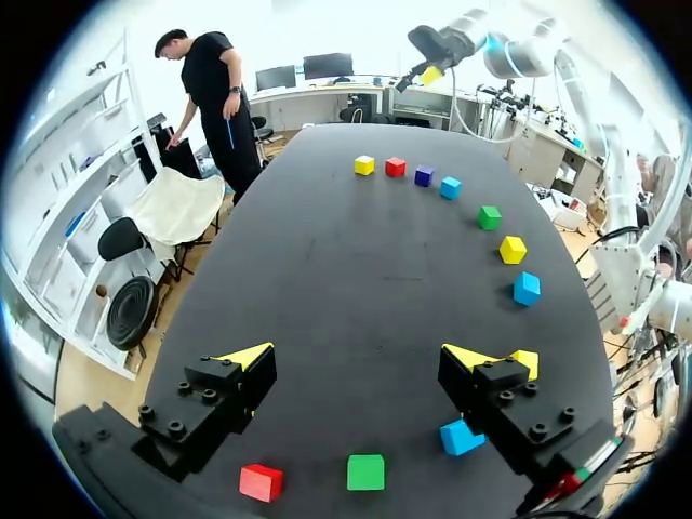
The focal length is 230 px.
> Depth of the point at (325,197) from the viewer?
40.5 centimeters
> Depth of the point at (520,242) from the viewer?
28.3 centimeters
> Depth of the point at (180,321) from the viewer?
24.1 centimeters
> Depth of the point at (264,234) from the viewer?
34.7 centimeters
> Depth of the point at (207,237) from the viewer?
139.5 centimeters
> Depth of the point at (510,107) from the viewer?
140.4 centimeters
